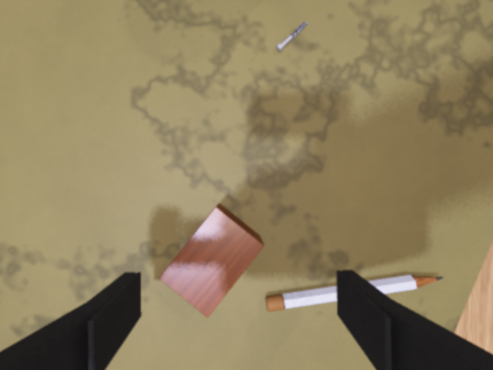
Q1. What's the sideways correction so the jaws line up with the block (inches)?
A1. left 0.5

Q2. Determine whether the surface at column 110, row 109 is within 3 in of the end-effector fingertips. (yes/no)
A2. no

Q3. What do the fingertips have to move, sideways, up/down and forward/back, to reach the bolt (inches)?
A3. right 1.3, then up 5.8, then forward 1.4

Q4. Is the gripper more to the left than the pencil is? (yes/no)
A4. yes

